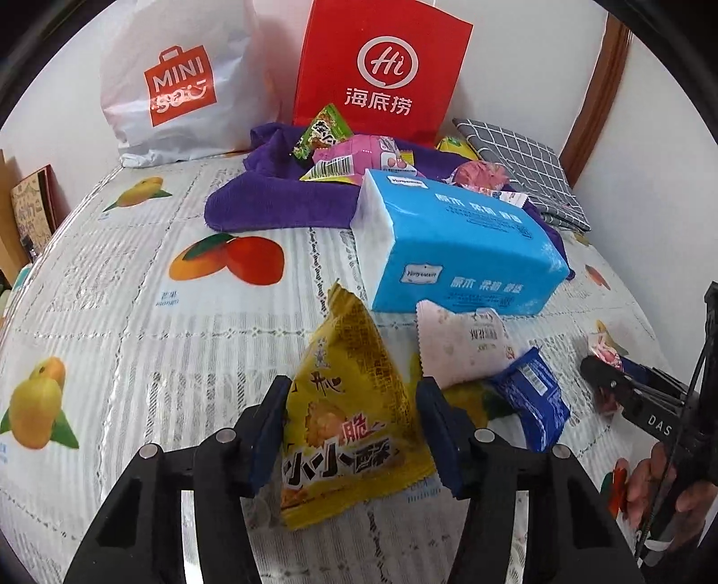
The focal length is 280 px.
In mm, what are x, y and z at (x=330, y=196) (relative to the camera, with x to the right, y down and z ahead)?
(-18, -87, 195)

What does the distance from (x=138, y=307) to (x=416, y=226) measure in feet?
0.557

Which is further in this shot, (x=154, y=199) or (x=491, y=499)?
(x=154, y=199)

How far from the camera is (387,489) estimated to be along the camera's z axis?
3.80 inches

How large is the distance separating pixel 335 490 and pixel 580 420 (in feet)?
0.583

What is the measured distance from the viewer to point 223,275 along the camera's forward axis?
0.162 metres

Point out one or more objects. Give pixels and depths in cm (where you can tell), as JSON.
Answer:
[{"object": "small green packet", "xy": [321, 134], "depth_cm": 25.1}, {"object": "white round logo", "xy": [381, 67]}, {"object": "bright blue plastic-wrapped tissue pack", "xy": [453, 247], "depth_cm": 13.9}, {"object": "red square logo", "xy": [179, 85]}, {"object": "pink packet", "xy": [359, 159], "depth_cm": 19.3}, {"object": "purple towel", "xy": [269, 202], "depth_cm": 18.5}]

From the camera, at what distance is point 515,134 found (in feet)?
1.406

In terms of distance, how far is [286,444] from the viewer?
0.091 meters

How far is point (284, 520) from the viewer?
0.082 metres

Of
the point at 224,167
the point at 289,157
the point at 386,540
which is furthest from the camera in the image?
the point at 289,157

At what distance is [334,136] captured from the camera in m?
0.256

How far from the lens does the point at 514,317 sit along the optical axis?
0.635 feet

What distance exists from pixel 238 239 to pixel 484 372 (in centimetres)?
18.6

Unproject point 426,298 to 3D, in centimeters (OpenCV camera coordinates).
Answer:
(4.4, -0.8, 16.3)

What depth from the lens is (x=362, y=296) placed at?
17.6 cm

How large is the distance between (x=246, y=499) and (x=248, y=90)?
0.392 metres

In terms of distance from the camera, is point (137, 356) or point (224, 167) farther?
point (224, 167)
